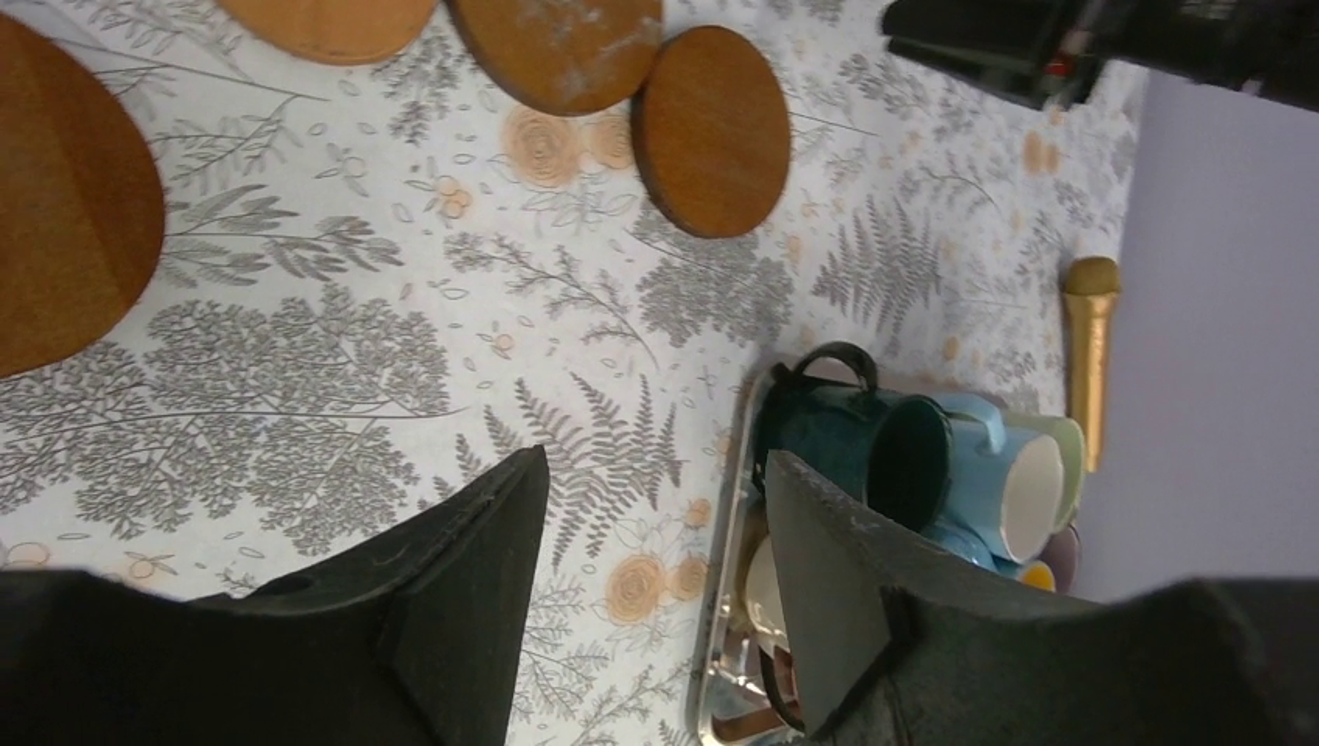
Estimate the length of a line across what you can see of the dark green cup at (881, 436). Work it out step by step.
Actual size ~ 11.5 cm
Endpoints: (763, 403), (950, 456)
Apparent size = sqrt((950 - 763)**2 + (456 - 403)**2) = 194 px
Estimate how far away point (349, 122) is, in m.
0.256
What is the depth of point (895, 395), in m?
0.369
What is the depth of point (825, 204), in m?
0.434
